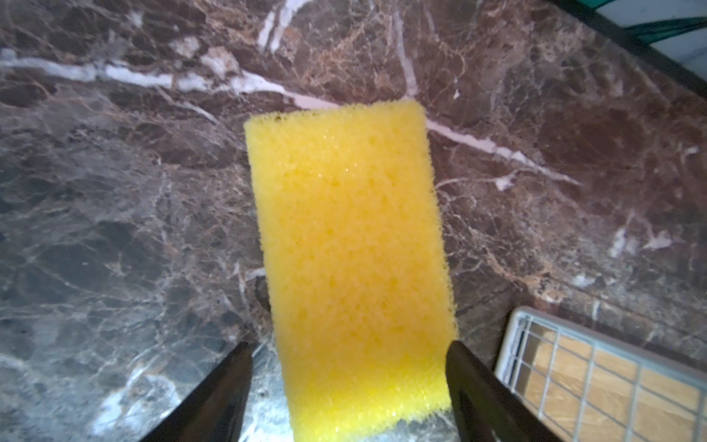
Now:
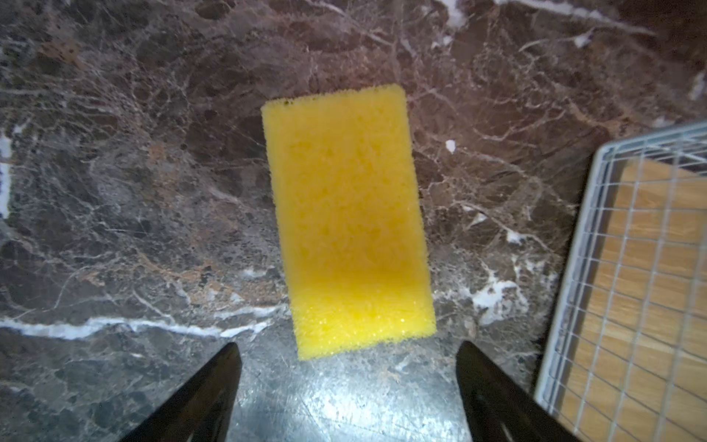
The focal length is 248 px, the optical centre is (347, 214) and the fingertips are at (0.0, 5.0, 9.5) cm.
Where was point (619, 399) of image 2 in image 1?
out of view
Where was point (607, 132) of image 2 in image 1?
[525, 289]
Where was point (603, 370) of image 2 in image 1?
out of view
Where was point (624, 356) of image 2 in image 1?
out of view
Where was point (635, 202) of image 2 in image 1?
[548, 388]
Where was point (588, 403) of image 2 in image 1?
out of view
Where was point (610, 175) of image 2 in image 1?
[524, 350]
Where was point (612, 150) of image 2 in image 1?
[528, 319]
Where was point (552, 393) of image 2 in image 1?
out of view
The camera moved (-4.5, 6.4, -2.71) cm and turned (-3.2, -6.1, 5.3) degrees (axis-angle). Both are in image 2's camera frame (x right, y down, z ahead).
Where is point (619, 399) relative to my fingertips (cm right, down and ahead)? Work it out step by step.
Match in image 1: out of view, so can't triangulate
Depth by eye ≈ 13.4 cm
Right of the camera ≈ 14.7 cm
Down from the camera ≈ 9.4 cm
Offset = (right, down, depth) − fingertips = (14.7, 9.4, 13.4) − (0.0, 5.0, 9.5) = (14.7, 4.4, 3.9) cm
Would the fingertips close on that exact spot? no
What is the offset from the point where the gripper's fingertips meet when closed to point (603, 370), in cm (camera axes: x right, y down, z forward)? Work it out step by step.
Match in image 1: out of view, so can't triangulate
Depth by eye ≈ 13.3 cm
Right of the camera ≈ 13.8 cm
Down from the camera ≈ 7.9 cm
Offset = (right, down, depth) − fingertips = (13.8, 7.9, 13.3) − (0.0, 5.0, 9.5) = (13.8, 2.9, 3.8) cm
Would the fingertips close on that exact spot? no
